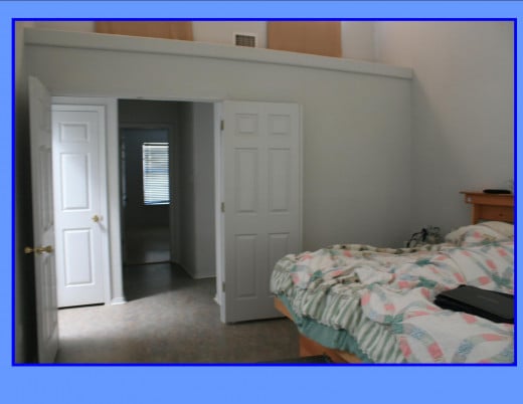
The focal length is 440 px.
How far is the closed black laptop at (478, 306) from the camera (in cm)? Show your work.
Endpoints: (435, 295), (513, 312)
True size ≈ 35.4 cm
Apparent size = sqrt((513 - 435)^2 + (312 - 295)^2) = 80 px
Distance = focal length * true size / apparent size = 440 * 35.4 / 80 = 194.7 cm
